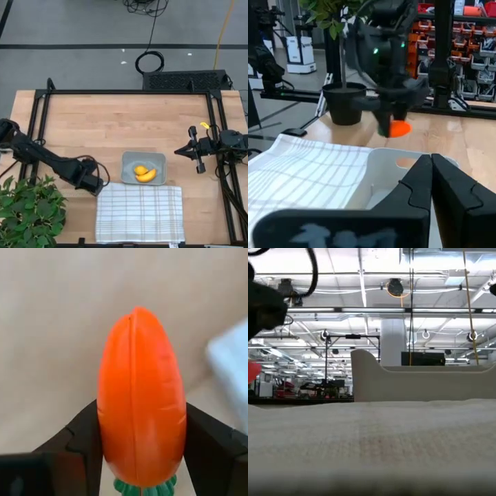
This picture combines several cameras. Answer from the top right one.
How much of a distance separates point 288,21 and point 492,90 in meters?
3.50

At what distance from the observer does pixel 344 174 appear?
424mm

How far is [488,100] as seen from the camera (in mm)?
1981

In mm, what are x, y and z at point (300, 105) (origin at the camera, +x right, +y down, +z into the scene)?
(-1003, -263, 3389)

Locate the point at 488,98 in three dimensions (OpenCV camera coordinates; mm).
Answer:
(1117, -242, 1972)

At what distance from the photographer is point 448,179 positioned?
7.2 cm

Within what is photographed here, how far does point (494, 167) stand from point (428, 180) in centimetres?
43.5

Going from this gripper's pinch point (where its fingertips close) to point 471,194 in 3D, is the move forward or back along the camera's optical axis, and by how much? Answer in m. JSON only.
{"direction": "back", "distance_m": 0.046}

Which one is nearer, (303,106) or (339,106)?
(339,106)

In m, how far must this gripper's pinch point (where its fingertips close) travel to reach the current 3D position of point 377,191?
0.29

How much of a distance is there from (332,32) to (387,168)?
14.32 inches

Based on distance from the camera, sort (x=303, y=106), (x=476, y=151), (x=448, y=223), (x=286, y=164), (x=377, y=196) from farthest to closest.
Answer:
(x=303, y=106), (x=476, y=151), (x=286, y=164), (x=377, y=196), (x=448, y=223)

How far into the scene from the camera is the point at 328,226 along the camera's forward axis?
3.5 cm

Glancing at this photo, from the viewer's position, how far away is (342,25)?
20.25 inches

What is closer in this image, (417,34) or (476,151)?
(476,151)

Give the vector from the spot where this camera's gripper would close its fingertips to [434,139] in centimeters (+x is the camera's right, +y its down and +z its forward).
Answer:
(13.4, 2.2, 45.1)

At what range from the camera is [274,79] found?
2.724ft

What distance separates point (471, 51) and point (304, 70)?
3158mm

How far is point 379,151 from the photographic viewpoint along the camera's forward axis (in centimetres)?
36.4

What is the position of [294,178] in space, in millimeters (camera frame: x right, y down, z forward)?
(-132, 95, 409)

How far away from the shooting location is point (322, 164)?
1.495 ft

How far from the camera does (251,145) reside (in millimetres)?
2337

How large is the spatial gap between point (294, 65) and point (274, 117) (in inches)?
61.38

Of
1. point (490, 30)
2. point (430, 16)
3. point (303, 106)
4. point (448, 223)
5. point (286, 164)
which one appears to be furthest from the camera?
point (303, 106)

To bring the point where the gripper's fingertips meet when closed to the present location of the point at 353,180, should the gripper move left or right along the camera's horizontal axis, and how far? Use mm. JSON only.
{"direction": "left", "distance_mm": 59}

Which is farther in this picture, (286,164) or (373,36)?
(286,164)

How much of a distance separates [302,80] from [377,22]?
3732mm
